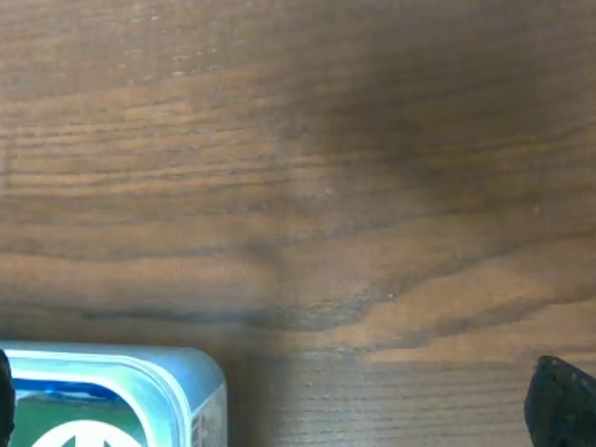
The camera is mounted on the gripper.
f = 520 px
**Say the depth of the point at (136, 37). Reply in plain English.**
Around 25.2 centimeters.

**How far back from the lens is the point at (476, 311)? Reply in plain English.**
It's about 22.1 centimeters away.

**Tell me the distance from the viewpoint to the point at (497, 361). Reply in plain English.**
Approximately 21.8 centimeters.

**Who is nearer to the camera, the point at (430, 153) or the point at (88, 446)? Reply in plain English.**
The point at (88, 446) is the nearer one.

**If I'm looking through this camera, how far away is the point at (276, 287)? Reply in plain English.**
Close to 23.1 centimeters.

